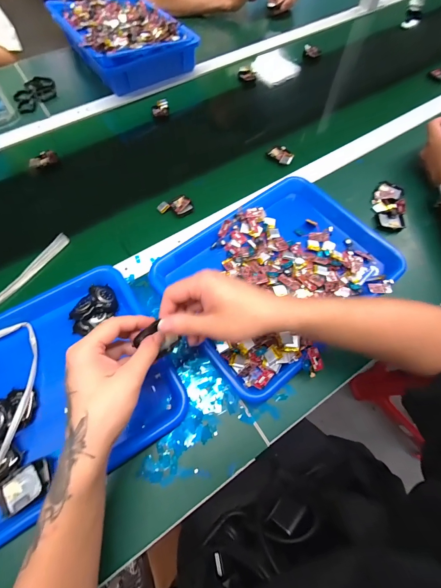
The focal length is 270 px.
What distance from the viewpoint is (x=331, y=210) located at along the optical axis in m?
0.467

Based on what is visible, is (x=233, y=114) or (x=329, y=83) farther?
(x=233, y=114)

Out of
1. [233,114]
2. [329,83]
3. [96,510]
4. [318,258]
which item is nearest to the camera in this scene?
[96,510]

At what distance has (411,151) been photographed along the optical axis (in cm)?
51.9

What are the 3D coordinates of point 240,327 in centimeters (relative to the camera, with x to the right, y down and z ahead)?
(1.9, 3.2, 26.9)

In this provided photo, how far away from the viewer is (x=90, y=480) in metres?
0.222

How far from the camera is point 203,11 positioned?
0.766 metres

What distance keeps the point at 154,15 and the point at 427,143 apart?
704 millimetres

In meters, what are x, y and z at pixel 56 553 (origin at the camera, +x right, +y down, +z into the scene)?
(-0.129, 0.202, 0.213)

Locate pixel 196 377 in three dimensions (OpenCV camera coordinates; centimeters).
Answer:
(-3.3, 11.3, 37.1)

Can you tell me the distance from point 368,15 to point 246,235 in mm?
931

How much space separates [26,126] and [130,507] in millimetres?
734

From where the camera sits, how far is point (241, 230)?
1.526 feet

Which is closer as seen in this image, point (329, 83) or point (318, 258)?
point (318, 258)

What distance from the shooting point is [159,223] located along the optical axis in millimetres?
483

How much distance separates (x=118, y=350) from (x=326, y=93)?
4.028 feet

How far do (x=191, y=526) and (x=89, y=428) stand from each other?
0.964ft

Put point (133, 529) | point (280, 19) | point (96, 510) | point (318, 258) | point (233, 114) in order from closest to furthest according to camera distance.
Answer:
point (96, 510) < point (133, 529) < point (318, 258) < point (280, 19) < point (233, 114)

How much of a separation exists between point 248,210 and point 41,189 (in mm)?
911

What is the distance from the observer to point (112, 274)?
39.3cm

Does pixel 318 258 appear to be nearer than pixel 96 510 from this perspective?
No

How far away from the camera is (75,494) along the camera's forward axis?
0.215 meters

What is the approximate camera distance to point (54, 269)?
0.448m
